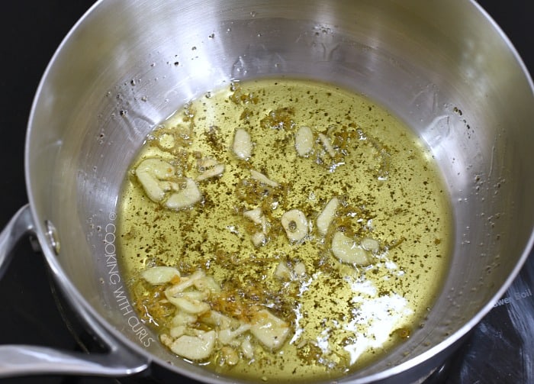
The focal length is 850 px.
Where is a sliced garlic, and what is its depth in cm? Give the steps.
Pixel: (194, 346)
Opposite edges: (171, 350), (214, 342)
Apparent span = √((214 − 171)² + (350 − 342)²) = 44 px
Actual span ≈ 2.0 cm
Depth = focal length × actual span / apparent span = 850 × 2.0 / 44 = 38.6 cm
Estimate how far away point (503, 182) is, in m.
0.421
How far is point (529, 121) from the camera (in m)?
0.398
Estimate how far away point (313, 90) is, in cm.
47.8
